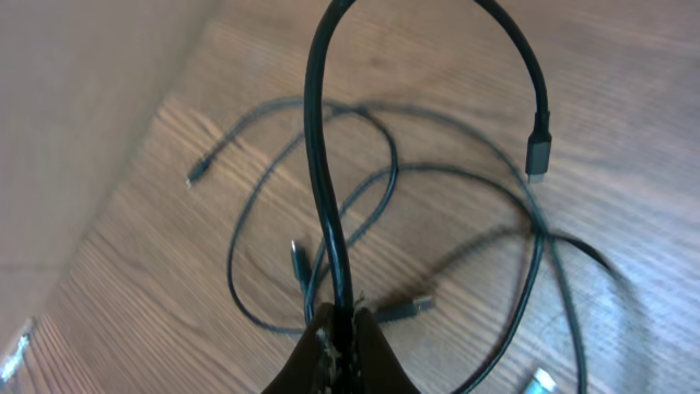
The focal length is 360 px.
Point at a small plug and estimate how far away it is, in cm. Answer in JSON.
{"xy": [540, 137], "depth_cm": 24.5}
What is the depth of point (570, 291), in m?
0.225
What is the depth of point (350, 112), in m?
0.304
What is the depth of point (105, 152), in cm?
39.3
